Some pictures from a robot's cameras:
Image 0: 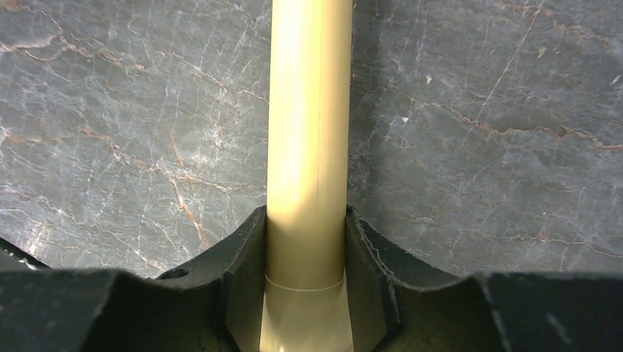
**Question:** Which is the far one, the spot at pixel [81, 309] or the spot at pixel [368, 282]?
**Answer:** the spot at pixel [368, 282]

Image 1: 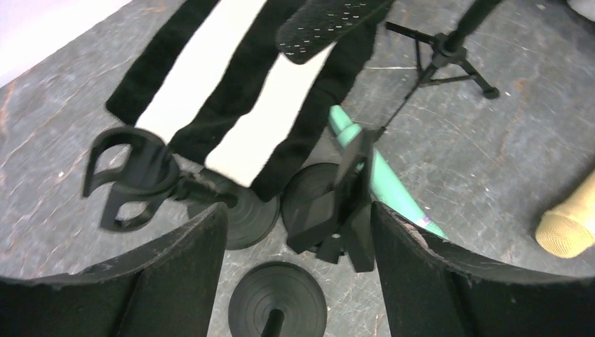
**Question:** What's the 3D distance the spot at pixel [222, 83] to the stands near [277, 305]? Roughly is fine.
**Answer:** 27 centimetres

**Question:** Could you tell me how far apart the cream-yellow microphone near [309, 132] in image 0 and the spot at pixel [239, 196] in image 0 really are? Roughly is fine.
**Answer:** 8 centimetres

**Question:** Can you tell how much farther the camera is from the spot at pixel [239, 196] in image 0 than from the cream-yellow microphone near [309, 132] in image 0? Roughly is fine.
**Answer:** 6 centimetres

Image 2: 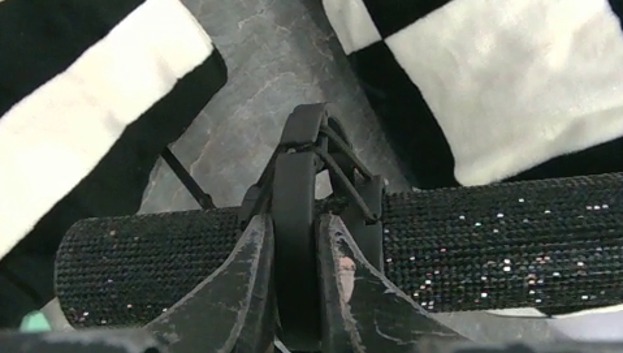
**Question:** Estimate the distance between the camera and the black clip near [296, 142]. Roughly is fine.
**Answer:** 15 centimetres

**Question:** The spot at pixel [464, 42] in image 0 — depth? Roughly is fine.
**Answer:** 16 centimetres

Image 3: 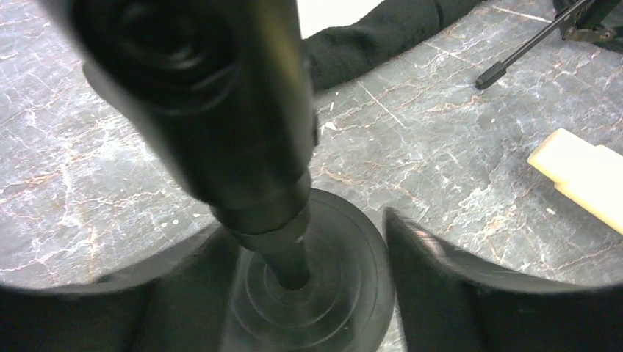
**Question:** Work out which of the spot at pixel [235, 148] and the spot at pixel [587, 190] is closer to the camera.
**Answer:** the spot at pixel [235, 148]

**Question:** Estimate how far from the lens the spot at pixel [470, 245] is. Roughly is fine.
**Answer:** 20 centimetres

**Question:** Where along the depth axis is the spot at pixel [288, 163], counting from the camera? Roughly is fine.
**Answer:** 7 centimetres

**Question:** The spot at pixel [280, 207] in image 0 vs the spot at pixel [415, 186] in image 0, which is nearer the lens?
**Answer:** the spot at pixel [280, 207] in image 0

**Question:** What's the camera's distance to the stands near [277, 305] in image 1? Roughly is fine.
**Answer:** 33 centimetres

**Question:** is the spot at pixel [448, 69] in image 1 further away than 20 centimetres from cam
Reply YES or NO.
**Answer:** YES

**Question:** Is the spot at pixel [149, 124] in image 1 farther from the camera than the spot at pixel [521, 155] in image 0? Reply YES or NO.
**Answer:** YES

